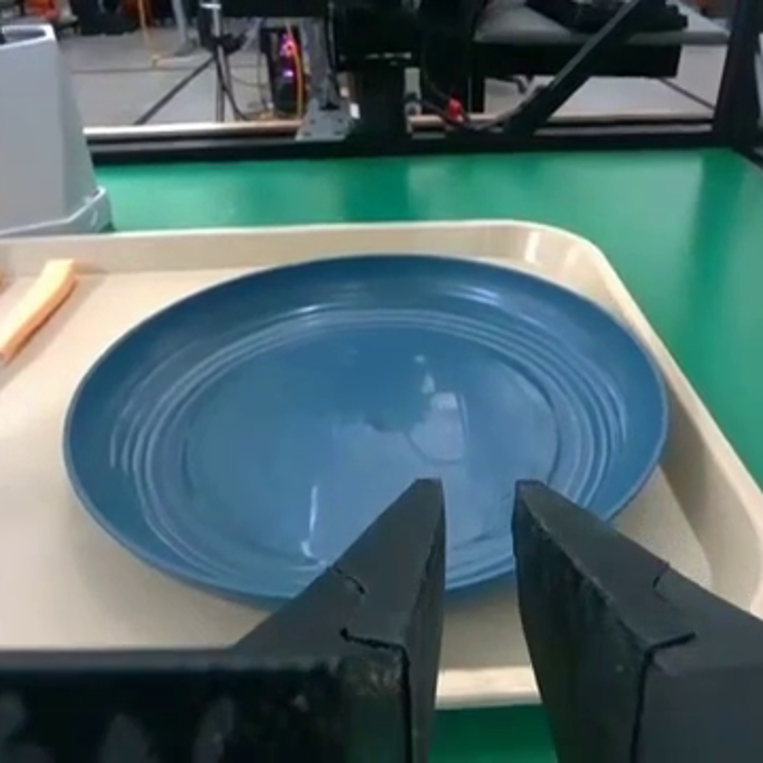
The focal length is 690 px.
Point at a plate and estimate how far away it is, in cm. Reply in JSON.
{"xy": [342, 378], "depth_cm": 42.1}
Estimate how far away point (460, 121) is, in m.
0.908
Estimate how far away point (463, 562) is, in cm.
28.7
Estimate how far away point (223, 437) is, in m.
0.369
